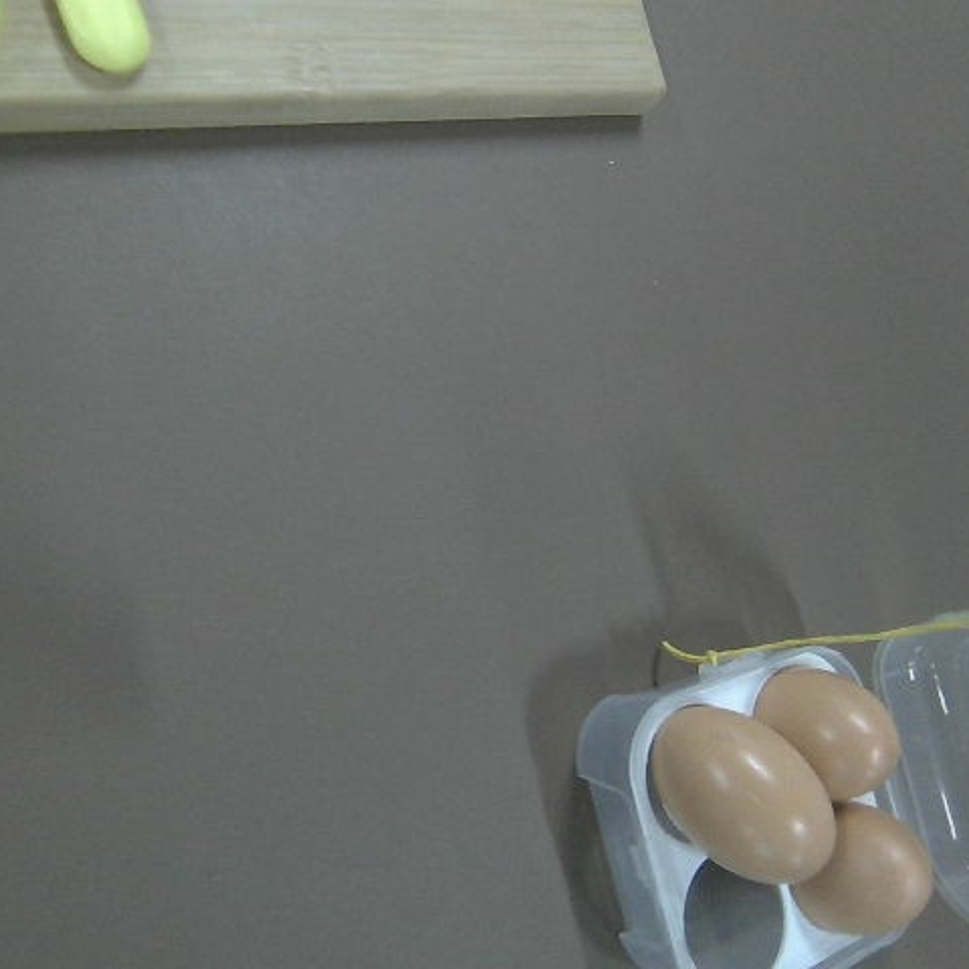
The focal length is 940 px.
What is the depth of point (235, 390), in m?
0.292
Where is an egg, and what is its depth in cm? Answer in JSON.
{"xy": [737, 788], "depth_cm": 27.1}
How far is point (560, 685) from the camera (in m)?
0.321
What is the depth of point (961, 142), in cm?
46.8
